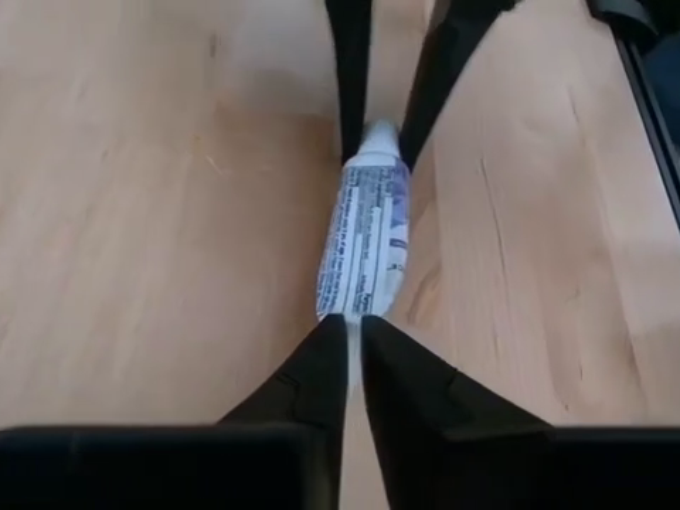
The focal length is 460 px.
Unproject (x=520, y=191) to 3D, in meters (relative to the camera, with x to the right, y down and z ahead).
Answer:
(0.080, -0.028, 0.208)

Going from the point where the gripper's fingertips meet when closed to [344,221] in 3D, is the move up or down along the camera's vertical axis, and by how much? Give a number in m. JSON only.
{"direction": "up", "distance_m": 0.030}

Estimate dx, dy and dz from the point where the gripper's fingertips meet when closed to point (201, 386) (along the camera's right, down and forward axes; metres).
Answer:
(-0.041, 0.015, 0.011)

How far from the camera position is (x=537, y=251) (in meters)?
0.196

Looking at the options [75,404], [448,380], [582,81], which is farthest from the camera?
[582,81]

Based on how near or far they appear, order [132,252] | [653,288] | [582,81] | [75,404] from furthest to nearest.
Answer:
[582,81]
[653,288]
[132,252]
[75,404]

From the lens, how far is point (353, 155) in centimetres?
16.1

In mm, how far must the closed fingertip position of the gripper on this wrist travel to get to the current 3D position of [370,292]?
20

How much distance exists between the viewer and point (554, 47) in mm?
276

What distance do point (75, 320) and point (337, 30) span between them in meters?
0.116

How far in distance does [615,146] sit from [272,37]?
192 millimetres

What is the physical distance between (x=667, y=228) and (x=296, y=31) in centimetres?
20.9

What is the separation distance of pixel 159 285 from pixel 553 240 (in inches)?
6.40

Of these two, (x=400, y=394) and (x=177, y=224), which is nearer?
(x=400, y=394)

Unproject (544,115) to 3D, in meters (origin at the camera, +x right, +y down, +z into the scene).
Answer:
(0.105, -0.072, 0.242)

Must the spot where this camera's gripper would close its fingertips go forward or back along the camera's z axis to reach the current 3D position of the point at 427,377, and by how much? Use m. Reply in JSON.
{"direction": "back", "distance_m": 0.036}

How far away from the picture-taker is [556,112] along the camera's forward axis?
247mm

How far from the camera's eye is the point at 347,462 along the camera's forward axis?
0.128 m

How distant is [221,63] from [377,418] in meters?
0.142

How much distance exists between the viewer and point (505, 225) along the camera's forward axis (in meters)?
0.195

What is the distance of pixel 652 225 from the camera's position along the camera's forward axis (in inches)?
9.38

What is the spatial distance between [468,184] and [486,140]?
32 mm

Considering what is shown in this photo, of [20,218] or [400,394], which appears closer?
[400,394]

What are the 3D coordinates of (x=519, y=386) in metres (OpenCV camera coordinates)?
(0.062, 0.046, 0.163)

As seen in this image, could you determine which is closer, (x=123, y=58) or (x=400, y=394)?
(x=400, y=394)

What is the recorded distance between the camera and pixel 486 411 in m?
0.063

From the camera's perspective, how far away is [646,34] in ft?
1.057
